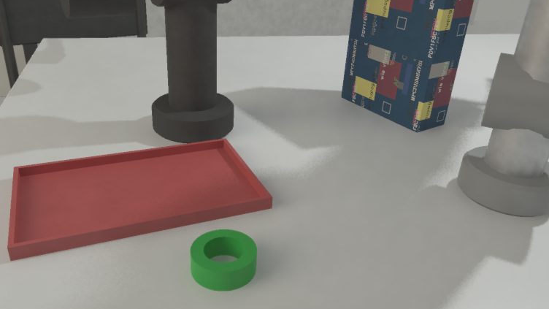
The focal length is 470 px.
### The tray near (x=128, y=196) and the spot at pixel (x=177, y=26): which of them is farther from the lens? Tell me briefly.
It's the spot at pixel (x=177, y=26).

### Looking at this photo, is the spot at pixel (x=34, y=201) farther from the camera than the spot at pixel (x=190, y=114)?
No

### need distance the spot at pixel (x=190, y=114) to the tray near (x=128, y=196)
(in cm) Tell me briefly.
Around 14.7 cm, point to point.

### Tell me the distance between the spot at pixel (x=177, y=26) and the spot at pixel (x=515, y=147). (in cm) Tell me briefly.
37.8 cm or so.

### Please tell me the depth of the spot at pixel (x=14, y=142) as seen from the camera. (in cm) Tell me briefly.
That's 55.3 cm.

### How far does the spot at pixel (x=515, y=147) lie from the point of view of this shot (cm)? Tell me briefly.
That's 46.4 cm.

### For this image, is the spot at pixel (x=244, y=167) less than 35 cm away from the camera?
No

